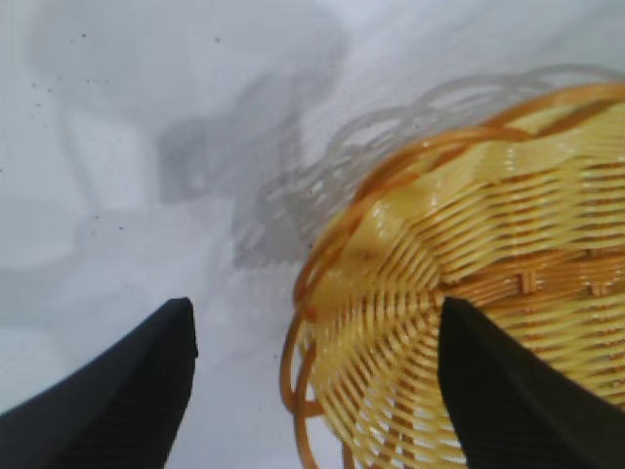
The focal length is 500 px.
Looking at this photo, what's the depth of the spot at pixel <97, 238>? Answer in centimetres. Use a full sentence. The spot at pixel <97, 238> has a depth from the camera of 15.4 cm.
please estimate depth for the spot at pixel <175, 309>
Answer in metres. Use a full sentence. Looking through the camera, the spot at pixel <175, 309> is about 0.112 m away.
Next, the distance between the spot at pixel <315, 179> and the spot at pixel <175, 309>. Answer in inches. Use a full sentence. The spot at pixel <175, 309> lies at a distance from the spot at pixel <315, 179> of about 2.3 in.
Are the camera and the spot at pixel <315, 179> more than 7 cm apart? yes
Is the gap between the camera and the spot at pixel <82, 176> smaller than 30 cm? yes
